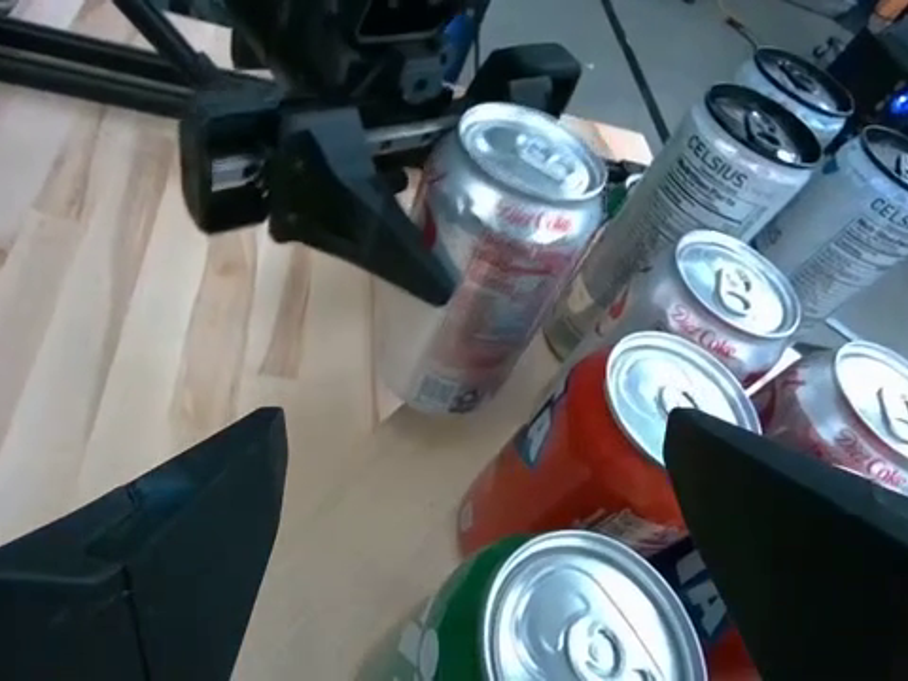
**Question:** In image terms, which way, left or right, should the gripper shift to go from the silver lid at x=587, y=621 over to the silver Diet Coke can at x=852, y=407?
**Answer:** right

**Question:** Looking from the camera, where would a wedge on the silver lid stop it from drifting sideways into the silver Diet Coke can at x=852, y=407, right or left?
**Answer:** right

**Question:** Could a small leftward step, from the camera's view, help line the gripper up with the tall silver can at x=882, y=199?
**Answer:** no

**Question:** If the gripper always grabs whichever remaining object is closest to the camera, would it grab the silver lid earlier than the tall silver can at x=882, y=199?
**Answer:** yes

**Question:** Would the lens need a longer focus distance for the tall silver can at x=882, y=199 than for the silver lid?
**Answer:** yes

